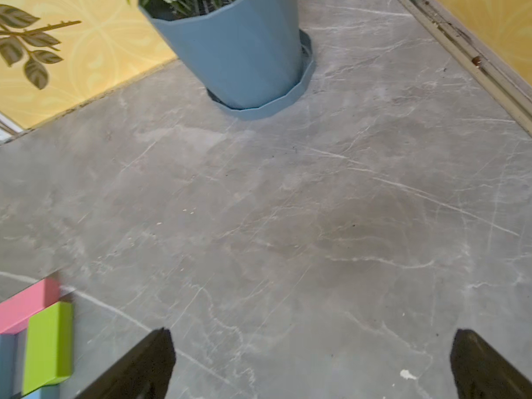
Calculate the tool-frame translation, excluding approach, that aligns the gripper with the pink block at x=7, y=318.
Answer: left 27.4 centimeters, down 14.0 centimeters
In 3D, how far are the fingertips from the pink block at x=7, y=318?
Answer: 33.1 centimeters
